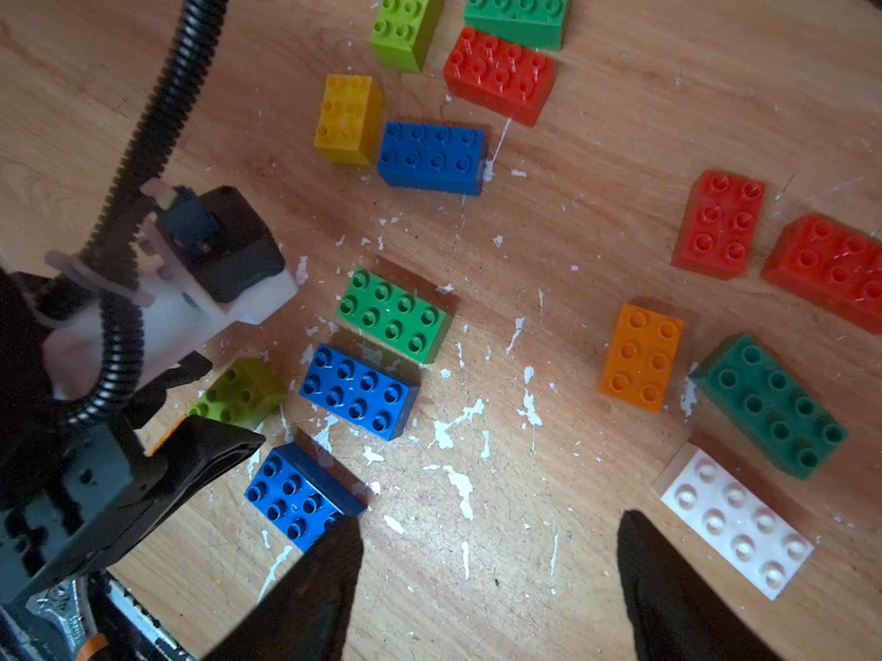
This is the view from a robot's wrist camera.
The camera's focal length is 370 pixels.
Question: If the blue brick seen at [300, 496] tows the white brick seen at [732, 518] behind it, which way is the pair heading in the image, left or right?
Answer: left

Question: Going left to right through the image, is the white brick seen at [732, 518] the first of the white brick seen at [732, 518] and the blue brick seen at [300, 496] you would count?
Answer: no

